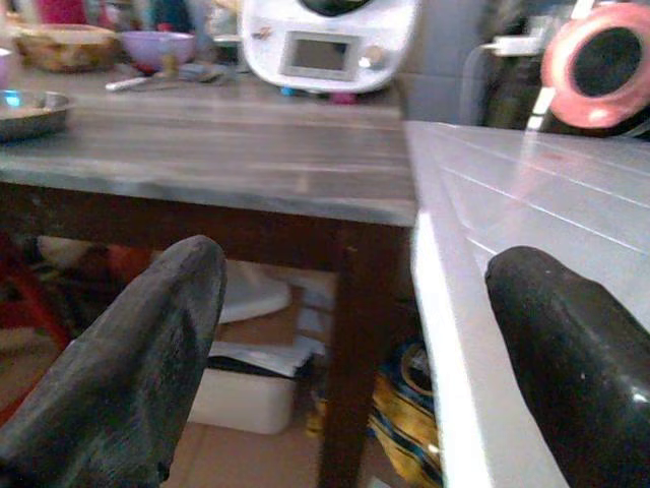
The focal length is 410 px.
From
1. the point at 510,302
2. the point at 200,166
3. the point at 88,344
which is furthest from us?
the point at 200,166

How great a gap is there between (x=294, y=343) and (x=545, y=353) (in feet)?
2.492

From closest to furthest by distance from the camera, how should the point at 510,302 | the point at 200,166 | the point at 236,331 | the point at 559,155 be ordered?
1. the point at 510,302
2. the point at 200,166
3. the point at 559,155
4. the point at 236,331

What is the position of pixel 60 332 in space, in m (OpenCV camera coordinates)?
(-0.575, 0.204, 0.888)

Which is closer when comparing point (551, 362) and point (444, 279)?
point (551, 362)

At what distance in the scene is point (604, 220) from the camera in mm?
344

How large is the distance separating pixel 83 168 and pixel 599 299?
0.415 m

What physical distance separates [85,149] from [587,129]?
2.175 feet

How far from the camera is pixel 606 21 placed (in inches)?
19.87

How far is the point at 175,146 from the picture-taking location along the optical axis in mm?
436

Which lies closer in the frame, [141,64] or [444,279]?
[444,279]

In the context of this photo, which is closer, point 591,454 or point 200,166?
point 591,454

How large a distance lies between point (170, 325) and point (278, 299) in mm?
795

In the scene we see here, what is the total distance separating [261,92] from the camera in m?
0.714

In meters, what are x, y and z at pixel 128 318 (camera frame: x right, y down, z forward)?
(-0.031, 0.012, 0.064)

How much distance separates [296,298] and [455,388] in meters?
0.722

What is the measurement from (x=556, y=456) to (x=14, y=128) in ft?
1.656

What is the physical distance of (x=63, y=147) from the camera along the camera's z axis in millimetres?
419

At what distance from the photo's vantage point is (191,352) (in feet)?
0.252

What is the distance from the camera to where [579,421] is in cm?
6.6

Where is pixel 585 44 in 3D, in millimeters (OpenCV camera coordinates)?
(337, -251, 523)

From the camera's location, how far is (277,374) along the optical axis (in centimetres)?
79.8

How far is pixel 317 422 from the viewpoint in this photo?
900mm
